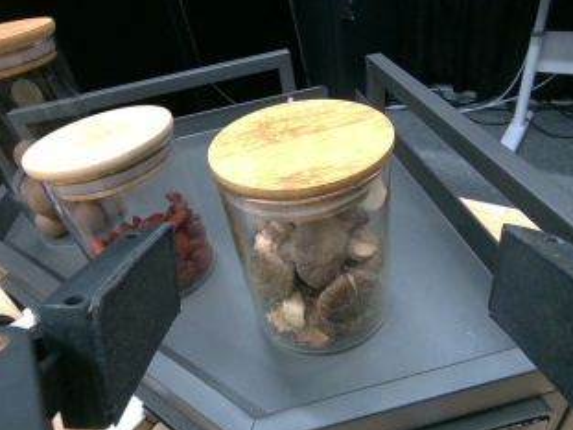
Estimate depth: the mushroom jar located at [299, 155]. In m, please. 0.134 meters
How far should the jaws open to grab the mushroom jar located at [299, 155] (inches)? 2.3 inches
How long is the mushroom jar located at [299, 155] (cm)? 10.5 centimeters
